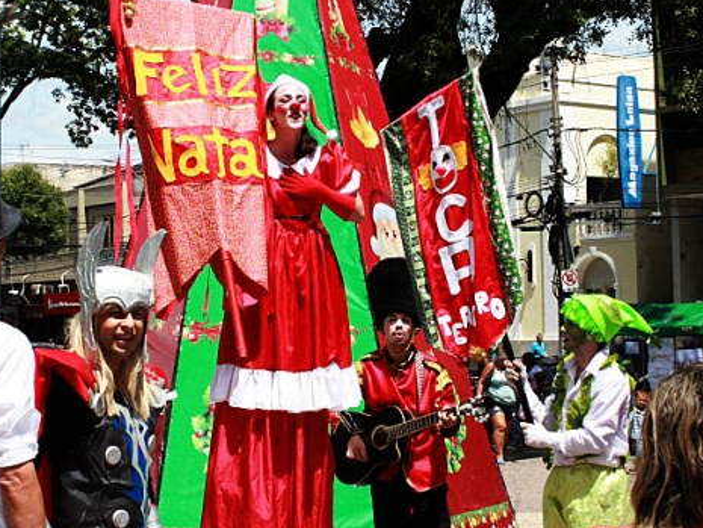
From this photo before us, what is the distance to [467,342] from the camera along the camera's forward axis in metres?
6.15

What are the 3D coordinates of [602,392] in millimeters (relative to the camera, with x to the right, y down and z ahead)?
(1072, 549, 5589)

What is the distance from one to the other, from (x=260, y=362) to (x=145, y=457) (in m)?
1.65

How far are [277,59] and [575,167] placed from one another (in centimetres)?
3156

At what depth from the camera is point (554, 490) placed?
18.9 ft

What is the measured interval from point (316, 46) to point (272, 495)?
2.96 metres

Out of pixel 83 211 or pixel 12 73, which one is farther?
pixel 83 211

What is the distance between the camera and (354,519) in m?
7.08

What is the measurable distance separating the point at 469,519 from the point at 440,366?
1861 mm

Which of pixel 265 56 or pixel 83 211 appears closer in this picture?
pixel 265 56

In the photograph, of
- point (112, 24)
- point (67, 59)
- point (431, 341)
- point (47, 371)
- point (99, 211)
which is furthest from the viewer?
point (99, 211)

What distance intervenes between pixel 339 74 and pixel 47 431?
4.17m

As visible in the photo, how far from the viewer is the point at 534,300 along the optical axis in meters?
38.9

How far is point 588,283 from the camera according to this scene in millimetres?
35605

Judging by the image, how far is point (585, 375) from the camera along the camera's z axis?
18.7 feet

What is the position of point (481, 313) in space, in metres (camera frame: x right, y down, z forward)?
(0.61, 0.24, 6.16)

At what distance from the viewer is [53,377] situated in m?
3.64

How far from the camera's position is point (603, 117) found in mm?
38949

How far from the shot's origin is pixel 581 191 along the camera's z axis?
37.5 meters

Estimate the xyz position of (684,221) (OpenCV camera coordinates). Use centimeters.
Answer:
(688, -88, 2709)

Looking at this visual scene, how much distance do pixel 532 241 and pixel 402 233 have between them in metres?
32.6

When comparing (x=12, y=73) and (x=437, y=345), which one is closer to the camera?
(x=437, y=345)

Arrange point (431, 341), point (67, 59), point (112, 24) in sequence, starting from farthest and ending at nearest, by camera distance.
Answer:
point (67, 59) → point (431, 341) → point (112, 24)
